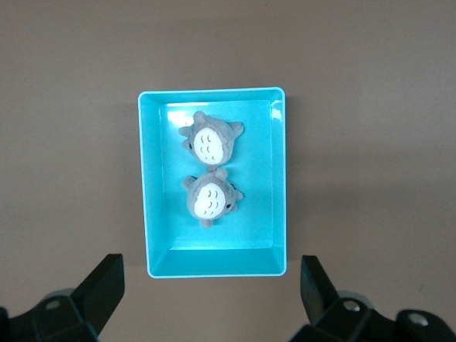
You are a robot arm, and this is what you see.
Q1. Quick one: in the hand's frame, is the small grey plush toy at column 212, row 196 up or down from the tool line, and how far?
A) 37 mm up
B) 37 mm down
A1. B

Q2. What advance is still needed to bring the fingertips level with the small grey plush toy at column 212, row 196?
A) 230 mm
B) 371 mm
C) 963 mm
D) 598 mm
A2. B

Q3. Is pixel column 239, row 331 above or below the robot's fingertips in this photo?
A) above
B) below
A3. B

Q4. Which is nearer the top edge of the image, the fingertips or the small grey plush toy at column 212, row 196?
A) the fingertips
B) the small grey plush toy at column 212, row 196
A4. B

